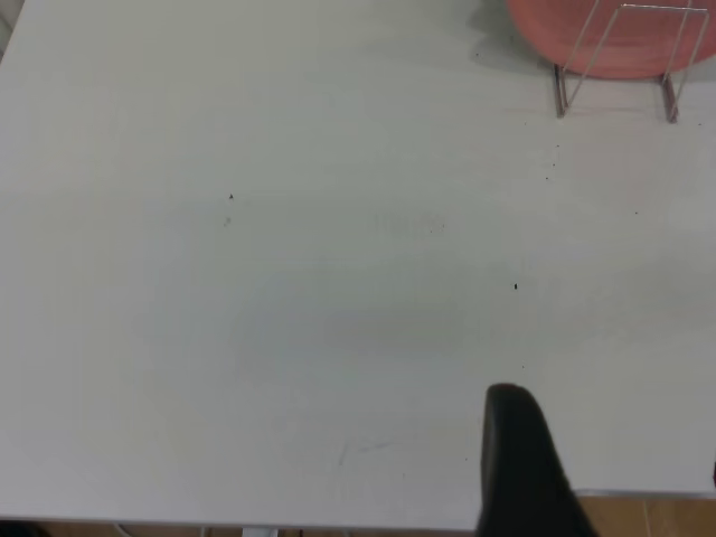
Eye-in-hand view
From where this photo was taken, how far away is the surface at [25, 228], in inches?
19.7
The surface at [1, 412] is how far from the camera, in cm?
44.0
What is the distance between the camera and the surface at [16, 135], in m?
0.539
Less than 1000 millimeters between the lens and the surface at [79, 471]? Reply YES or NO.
YES.
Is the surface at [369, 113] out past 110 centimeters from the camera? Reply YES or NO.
NO.
